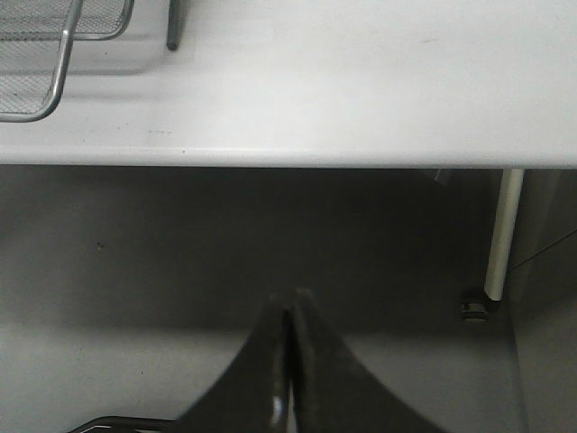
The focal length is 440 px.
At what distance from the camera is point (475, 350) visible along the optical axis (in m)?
1.005

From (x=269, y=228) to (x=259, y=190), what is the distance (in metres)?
0.105

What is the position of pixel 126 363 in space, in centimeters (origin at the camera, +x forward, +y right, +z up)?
(106.5, -37.9, -37.3)

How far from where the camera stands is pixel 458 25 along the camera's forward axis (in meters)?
0.432

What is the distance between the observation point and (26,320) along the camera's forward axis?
44.05 inches

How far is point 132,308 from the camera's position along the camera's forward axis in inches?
43.85

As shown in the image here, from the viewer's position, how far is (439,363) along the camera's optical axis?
1003mm

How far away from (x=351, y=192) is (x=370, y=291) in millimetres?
259

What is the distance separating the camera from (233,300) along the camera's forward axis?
1102mm

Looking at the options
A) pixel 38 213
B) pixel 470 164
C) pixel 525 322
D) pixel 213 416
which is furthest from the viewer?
pixel 38 213

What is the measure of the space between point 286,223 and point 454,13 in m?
0.763

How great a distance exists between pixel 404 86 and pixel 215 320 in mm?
833

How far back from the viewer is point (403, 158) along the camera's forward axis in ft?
1.264

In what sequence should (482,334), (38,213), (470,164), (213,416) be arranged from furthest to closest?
(38,213) → (482,334) → (470,164) → (213,416)

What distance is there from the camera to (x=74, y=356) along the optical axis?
1078mm

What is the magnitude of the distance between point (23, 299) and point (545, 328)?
1.178 metres

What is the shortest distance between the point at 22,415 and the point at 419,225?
1042 mm

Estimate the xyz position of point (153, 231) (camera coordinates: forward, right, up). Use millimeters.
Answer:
(1180, -350, -67)

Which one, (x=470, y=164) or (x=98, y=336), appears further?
(x=98, y=336)

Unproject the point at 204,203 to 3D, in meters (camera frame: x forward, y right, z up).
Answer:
(1.187, -0.218, 0.007)

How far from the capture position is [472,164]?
1.261 feet

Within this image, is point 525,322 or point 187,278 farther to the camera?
point 187,278

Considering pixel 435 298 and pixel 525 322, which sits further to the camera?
pixel 435 298
